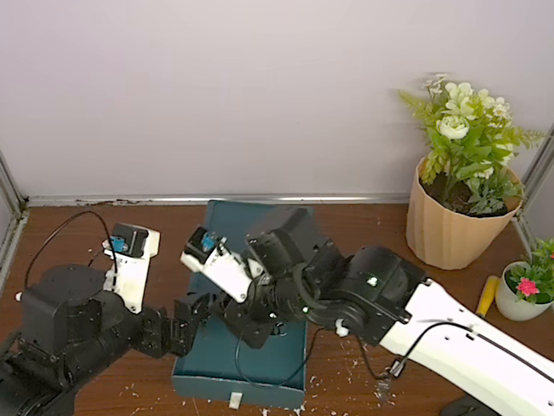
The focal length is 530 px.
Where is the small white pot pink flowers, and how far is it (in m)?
(524, 293), 0.932 m
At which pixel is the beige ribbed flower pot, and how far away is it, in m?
(441, 237), 1.016 m
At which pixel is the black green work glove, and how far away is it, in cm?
(466, 414), 89.4 cm
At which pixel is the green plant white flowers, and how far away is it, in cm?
(473, 135), 91.4 cm
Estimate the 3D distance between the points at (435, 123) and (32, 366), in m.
0.77
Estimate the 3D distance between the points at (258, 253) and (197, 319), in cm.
15.3
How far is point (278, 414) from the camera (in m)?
0.91
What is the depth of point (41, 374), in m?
0.49
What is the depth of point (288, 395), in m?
0.71
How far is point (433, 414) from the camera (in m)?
0.90
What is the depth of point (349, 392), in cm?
94.4
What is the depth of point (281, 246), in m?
0.51
